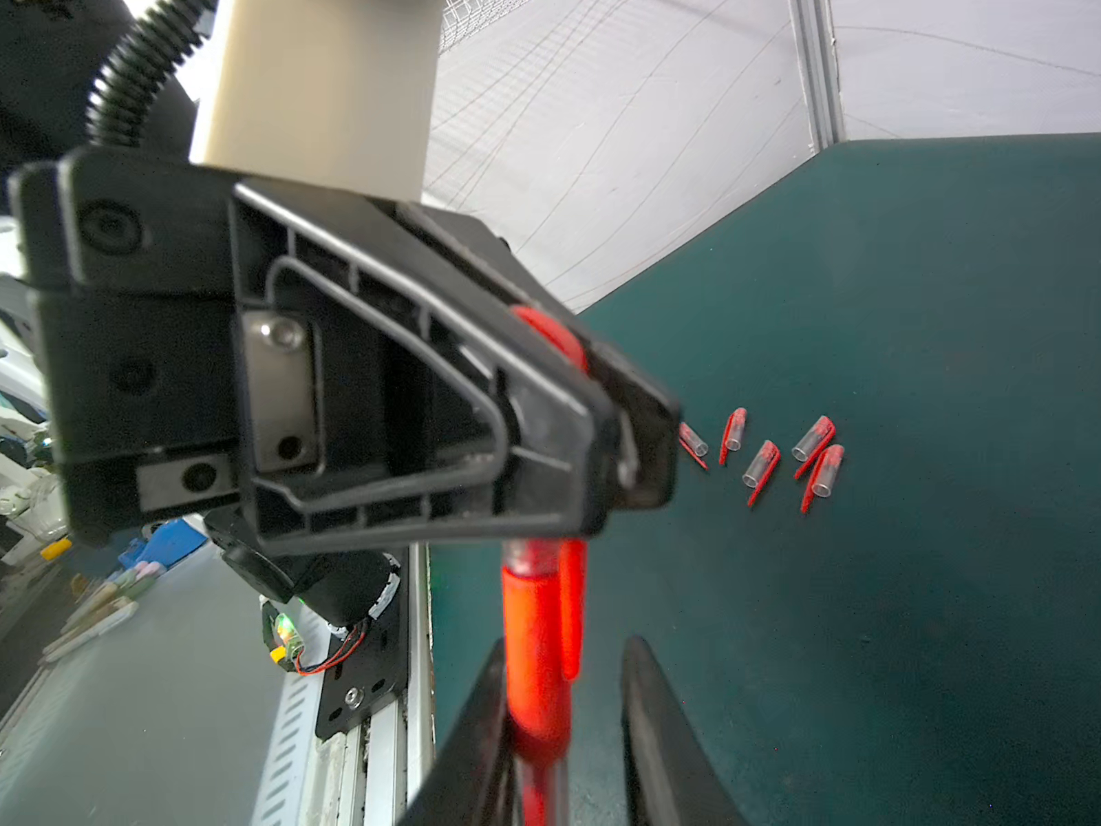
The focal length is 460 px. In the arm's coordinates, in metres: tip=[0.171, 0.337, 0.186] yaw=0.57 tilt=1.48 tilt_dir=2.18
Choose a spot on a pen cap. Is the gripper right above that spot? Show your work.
Pen cap: pixel (533, 622)
Going straight down, the gripper lands at: (565, 667)
Error right in the picture: about 0.009 m (as if seen from straight overhead; perspective puts the point's pixel left of the landing spot)
Error up in the picture: about -0.012 m (as if seen from straight overhead; perspective puts the point's pixel above the landing spot)
Picture right, in the arm's axes = (cos(yaw), sin(yaw)) = (cos(0.57), sin(0.57)) = (0.842, 0.540)
Picture up, in the arm's axes = (-sin(yaw), cos(yaw)) = (-0.540, 0.842)
Move = error right * picture right + error up * picture up = 0.009 * (0.842, 0.540) + (-0.012) * (-0.540, 0.842) = (0.014, -0.005) m
Target = tip + move = (0.171, 0.337) + (0.014, -0.005) = (0.185, 0.332) m
Distance to move = sqrt(0.014^2 + (-0.005)^2) = 0.015 m
Lined up (within 0.02 m)? 0.015 < 0.02, so yes
